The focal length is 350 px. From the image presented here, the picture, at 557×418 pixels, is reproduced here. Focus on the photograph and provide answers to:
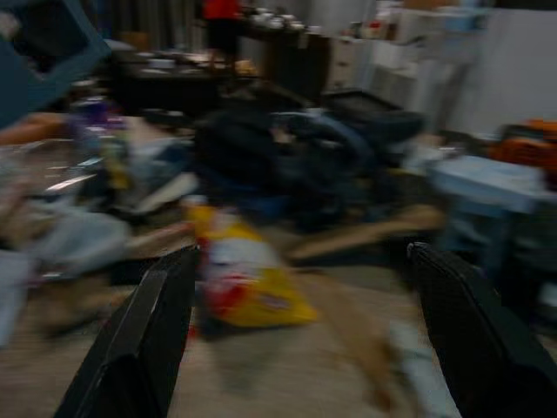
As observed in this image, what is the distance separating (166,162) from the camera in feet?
1.520

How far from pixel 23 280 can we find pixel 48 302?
3.7 centimetres

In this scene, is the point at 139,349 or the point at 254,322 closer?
the point at 139,349

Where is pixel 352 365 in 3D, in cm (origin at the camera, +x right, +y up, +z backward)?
(5.4, -11.3, -25.1)

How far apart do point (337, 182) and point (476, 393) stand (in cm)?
30.9

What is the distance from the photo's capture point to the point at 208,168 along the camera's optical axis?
0.440 metres

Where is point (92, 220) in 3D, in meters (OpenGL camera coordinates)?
(-0.165, -0.014, -0.321)

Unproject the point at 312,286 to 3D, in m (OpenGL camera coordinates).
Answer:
(0.033, -0.073, -0.321)

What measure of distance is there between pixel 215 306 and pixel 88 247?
0.424 feet

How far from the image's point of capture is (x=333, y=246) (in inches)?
13.40

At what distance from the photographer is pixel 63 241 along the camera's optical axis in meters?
0.297

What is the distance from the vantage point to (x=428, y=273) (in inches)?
3.73

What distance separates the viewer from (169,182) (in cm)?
43.5

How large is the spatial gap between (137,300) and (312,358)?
0.679ft

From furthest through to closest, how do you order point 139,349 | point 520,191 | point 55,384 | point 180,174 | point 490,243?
point 180,174, point 520,191, point 490,243, point 55,384, point 139,349

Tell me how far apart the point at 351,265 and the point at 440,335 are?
268 millimetres

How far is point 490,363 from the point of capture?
2.70 inches

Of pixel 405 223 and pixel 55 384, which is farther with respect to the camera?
pixel 405 223

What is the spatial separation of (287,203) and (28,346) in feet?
0.866

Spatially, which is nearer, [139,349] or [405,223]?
[139,349]

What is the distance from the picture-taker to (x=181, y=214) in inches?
16.20

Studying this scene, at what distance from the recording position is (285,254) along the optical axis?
14.12 inches

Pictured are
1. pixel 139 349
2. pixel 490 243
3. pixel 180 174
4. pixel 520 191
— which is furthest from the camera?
pixel 180 174
